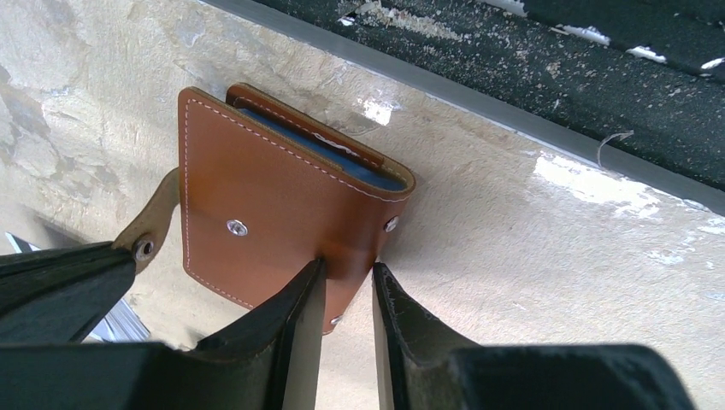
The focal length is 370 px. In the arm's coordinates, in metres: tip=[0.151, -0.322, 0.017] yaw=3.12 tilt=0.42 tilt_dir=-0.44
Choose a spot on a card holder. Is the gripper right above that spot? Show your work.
Card holder: at (293, 196)
Spot straight below the gripper: (348, 268)
Gap right in the picture: about -0.017 m
Gap up in the picture: about 0.036 m
Picture right, in the arm's axes = (cos(yaw), sin(yaw)) = (cos(3.12), sin(3.12)) = (-1.000, 0.022)
Picture up, in the arm's axes = (-sin(yaw), cos(yaw)) = (-0.022, -1.000)
Move = gap right * picture right + gap up * picture up = -0.017 * (-1.000, 0.022) + 0.036 * (-0.022, -1.000) = (0.016, -0.036) m
Goal = tip + move = (0.151, -0.322) + (0.016, -0.036) = (0.167, -0.358) m
Distance to move = sqrt(0.016^2 + (-0.036)^2) = 0.039 m
Lined up (within 0.02 m)? 0.039 >= 0.02, so no
